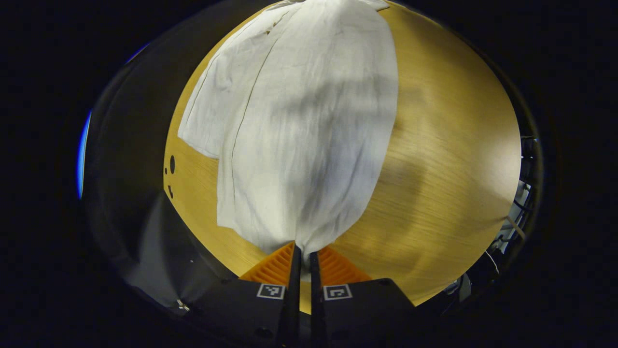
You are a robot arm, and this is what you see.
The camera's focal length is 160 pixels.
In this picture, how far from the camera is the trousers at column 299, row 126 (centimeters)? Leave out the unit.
12.8
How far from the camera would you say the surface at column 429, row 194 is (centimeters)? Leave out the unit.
9.2
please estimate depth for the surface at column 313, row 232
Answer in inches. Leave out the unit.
4.8
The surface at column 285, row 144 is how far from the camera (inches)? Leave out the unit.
5.3
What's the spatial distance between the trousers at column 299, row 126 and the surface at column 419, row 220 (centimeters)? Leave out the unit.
13.6
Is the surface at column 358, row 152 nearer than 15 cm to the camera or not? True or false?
true
